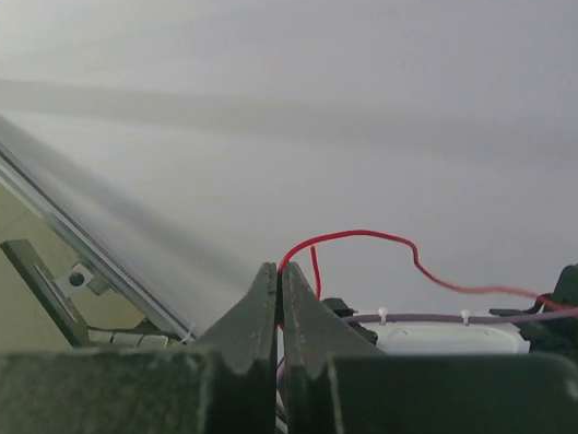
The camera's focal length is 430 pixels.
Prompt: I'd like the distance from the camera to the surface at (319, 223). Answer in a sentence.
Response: The surface at (319, 223) sits about 668 millimetres away.

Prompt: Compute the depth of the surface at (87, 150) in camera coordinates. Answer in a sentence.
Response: The surface at (87, 150) sits about 649 millimetres away.

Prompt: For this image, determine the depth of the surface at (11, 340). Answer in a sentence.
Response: I'd estimate 2346 millimetres.

